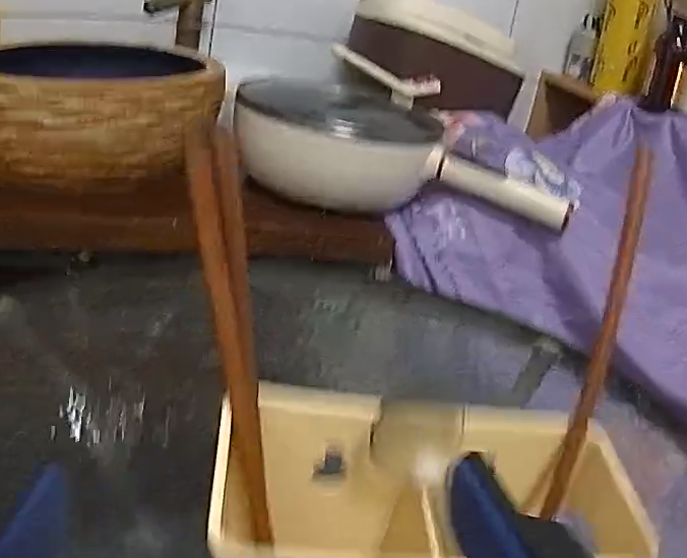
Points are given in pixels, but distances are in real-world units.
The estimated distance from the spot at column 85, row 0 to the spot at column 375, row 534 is 101 cm.
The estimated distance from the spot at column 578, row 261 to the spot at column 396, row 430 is 63 cm.
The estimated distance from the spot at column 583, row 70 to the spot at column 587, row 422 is 117 cm.
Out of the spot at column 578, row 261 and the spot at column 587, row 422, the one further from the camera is the spot at column 578, row 261.
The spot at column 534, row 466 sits 23 cm from the camera.
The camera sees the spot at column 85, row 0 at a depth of 93 cm.
